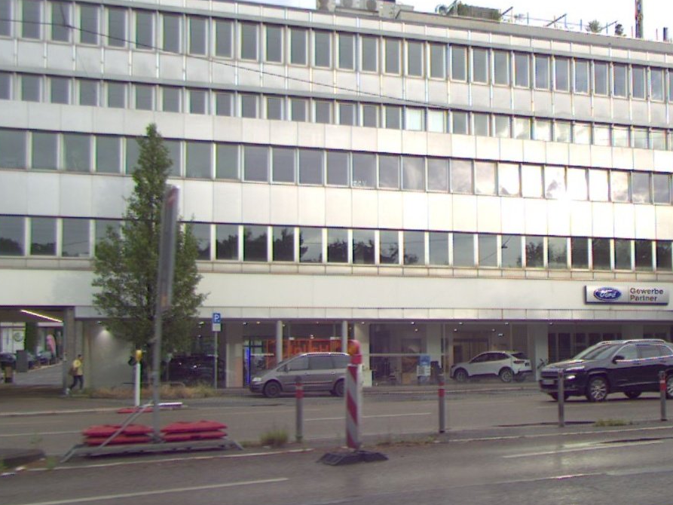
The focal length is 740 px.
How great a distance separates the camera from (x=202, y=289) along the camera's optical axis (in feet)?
109

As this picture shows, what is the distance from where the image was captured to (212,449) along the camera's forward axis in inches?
379

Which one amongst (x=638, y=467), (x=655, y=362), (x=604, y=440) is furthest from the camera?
(x=655, y=362)

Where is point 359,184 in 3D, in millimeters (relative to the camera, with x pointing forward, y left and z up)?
(35121, -1104, 3022)

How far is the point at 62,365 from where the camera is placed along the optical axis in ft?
102

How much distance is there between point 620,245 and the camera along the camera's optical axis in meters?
40.8

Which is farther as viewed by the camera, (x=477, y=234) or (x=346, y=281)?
(x=477, y=234)

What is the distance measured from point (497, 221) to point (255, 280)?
12.1 meters

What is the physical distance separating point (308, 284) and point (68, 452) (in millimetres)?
24559

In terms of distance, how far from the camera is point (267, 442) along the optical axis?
9986 mm

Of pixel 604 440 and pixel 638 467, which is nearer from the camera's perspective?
pixel 638 467

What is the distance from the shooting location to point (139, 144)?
30444mm

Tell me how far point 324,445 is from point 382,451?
74cm

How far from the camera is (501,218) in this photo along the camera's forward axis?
36.3 metres

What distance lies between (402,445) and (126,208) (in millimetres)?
22028

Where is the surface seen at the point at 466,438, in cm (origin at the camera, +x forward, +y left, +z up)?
(1028, -186, -254)

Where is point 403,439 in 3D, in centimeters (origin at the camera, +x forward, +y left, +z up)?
(1017, -94, -252)

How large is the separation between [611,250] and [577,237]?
5.11 meters

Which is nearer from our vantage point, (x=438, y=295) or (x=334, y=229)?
(x=438, y=295)

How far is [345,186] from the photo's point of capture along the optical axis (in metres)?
35.0

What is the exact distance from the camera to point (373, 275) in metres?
34.7

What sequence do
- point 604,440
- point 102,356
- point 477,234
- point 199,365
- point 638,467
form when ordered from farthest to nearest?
point 477,234, point 102,356, point 199,365, point 604,440, point 638,467

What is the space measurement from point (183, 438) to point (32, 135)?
28318 mm
